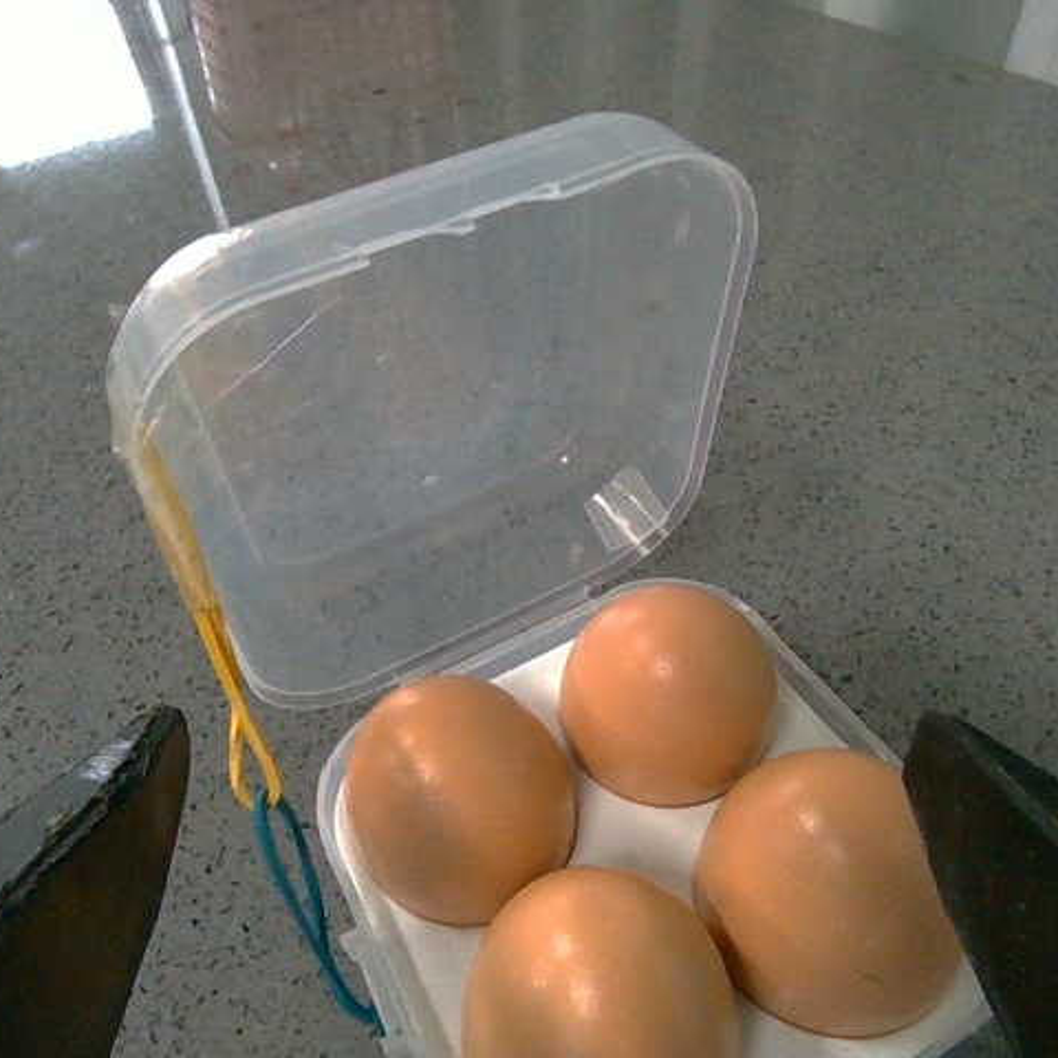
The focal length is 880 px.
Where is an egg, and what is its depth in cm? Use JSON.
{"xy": [457, 792], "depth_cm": 14.7}
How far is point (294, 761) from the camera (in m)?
0.219
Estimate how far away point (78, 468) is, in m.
0.311
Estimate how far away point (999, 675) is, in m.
0.210
